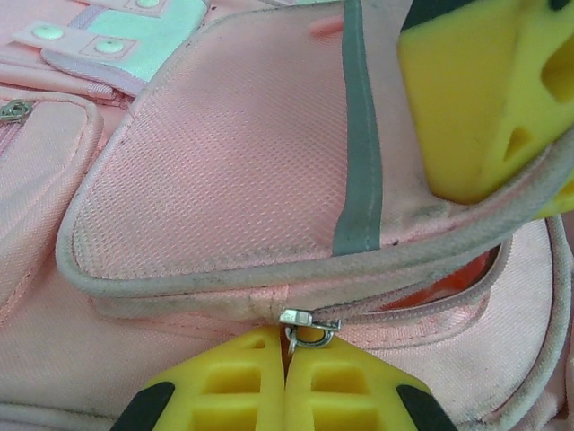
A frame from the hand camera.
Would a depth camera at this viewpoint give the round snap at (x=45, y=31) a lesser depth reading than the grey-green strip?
No
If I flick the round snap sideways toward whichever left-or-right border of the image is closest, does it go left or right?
Left
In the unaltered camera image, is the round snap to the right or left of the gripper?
Left
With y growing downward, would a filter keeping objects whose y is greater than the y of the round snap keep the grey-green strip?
Yes
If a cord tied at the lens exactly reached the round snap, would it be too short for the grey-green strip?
No
